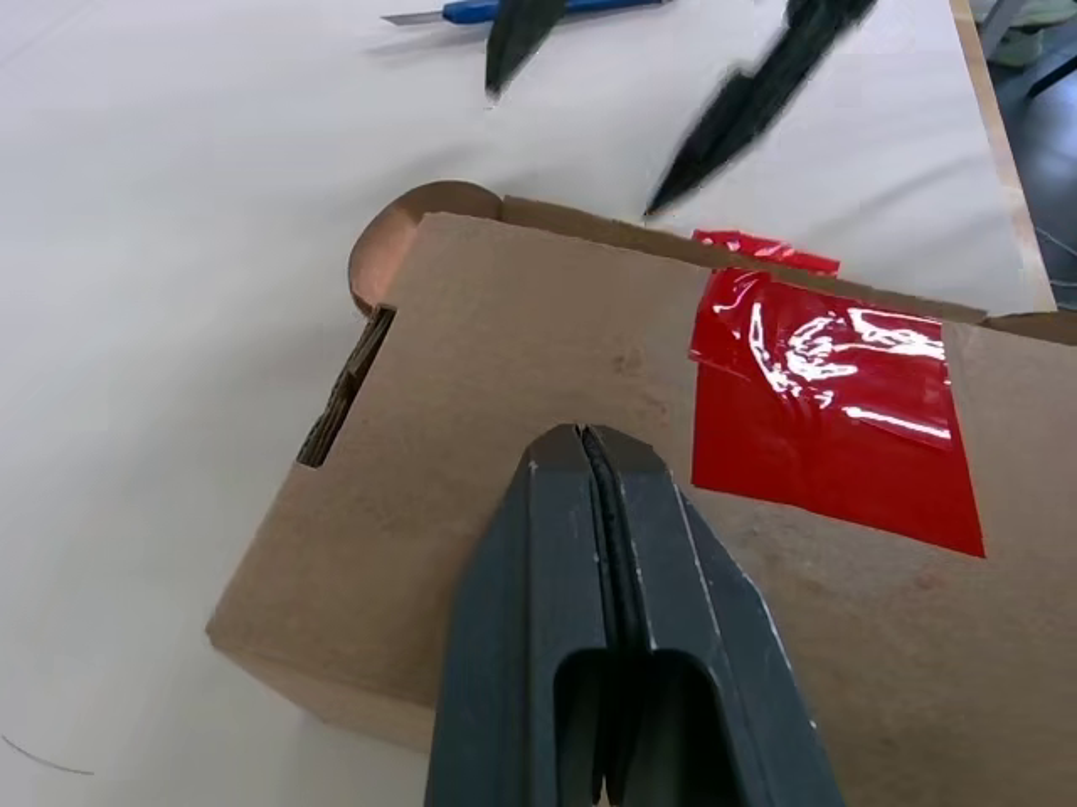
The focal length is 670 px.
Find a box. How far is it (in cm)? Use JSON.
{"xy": [525, 318], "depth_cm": 12.0}
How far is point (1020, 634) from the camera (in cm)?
9.2
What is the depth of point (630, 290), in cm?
12.4
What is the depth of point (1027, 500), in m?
0.10
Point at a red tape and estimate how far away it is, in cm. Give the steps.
Pixel: (828, 416)
Edge pixels: (698, 371), (959, 436)
Size in the image = √((959 − 698)² + (436 − 371)²) = 269 px
Real size ≈ 4.5 cm
Distance from the camera = focal length × real size / size in the image = 670 × 4.5 / 269 = 11.2 cm
